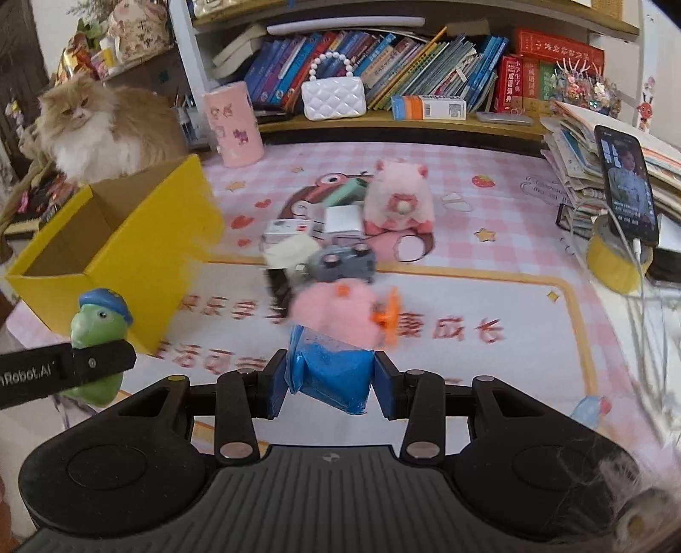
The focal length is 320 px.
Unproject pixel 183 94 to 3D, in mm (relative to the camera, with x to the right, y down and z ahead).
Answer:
(-456, -588, 789)

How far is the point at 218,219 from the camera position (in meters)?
0.41

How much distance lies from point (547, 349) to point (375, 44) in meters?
0.60

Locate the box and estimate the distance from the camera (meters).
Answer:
[127,263], 0.249 meters

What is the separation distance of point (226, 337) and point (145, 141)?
0.49 metres

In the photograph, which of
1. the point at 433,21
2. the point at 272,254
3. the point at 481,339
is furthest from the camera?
the point at 433,21

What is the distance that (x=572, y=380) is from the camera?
0.20 metres

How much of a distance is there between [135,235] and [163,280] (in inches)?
2.44

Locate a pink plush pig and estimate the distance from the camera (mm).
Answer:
[399,200], 295 mm

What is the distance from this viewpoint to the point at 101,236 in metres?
0.43

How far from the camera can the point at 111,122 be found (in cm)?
46.9

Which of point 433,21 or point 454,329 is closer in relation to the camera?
point 454,329

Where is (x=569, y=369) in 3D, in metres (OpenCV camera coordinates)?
(0.207, 0.075, 0.210)

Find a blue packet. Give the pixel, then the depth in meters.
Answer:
[330,370], 0.116 meters

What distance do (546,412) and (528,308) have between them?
0.794 ft

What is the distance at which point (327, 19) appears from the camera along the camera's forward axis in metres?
0.46

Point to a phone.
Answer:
(625,183)

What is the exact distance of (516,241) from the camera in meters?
0.33

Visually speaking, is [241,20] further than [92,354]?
Yes

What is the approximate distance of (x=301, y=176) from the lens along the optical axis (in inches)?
19.81

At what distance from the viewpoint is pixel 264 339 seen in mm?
285

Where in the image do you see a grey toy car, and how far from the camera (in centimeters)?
(344, 263), 29.0 centimeters
